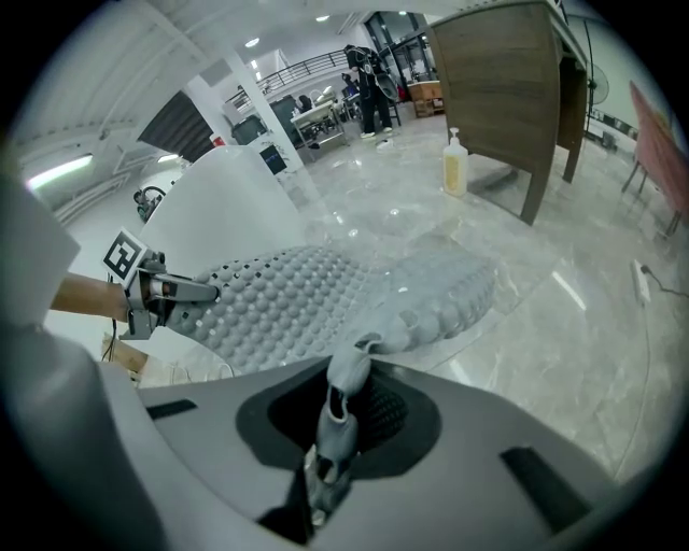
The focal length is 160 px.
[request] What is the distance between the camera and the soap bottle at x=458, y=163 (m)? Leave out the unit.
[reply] 0.520
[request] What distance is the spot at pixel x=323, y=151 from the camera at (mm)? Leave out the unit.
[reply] 2494
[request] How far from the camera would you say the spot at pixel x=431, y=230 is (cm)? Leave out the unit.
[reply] 58.5
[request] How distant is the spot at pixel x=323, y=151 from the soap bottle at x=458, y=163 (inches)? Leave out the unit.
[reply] 111.5
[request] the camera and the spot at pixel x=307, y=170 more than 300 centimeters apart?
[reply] No
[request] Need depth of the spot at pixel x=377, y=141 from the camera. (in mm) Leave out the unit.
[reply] 1861
